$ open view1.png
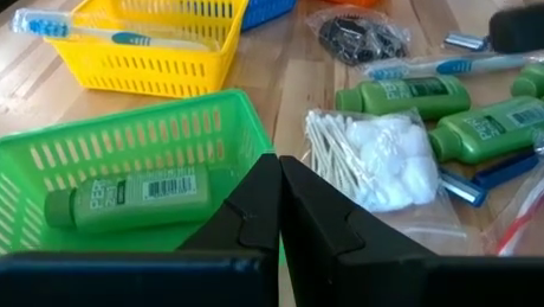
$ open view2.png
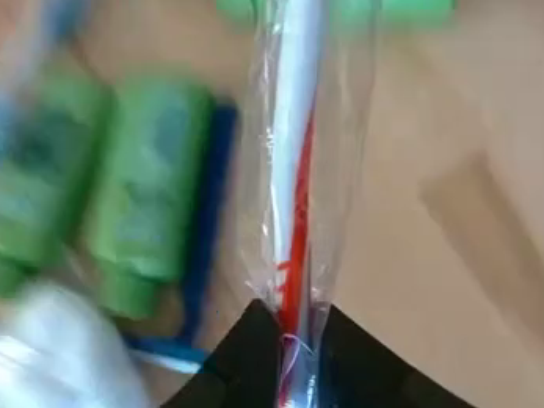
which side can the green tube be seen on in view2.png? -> Left.
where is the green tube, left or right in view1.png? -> Left.
